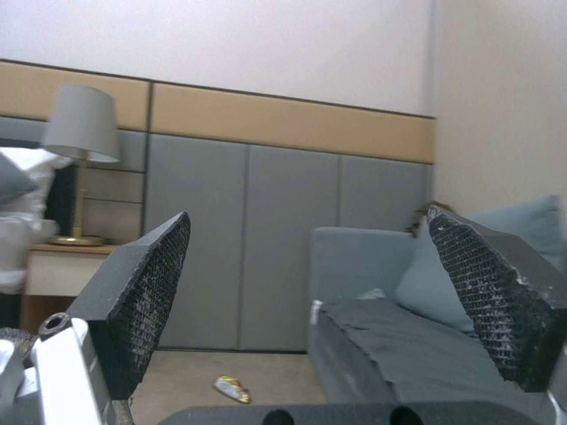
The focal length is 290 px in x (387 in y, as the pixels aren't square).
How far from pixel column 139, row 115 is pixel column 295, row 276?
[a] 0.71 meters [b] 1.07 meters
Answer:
[b]
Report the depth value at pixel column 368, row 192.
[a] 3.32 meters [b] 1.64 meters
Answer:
[b]
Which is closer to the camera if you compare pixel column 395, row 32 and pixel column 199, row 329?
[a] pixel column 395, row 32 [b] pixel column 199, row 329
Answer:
[b]
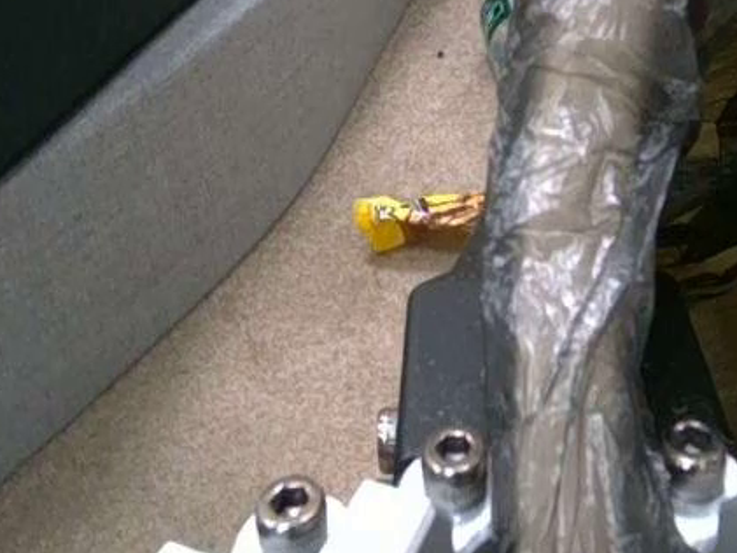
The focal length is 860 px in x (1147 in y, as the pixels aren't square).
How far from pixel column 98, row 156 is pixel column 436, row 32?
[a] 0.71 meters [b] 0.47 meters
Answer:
[b]
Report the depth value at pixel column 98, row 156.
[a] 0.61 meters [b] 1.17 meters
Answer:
[a]
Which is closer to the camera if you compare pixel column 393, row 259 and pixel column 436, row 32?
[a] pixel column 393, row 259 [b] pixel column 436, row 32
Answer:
[a]
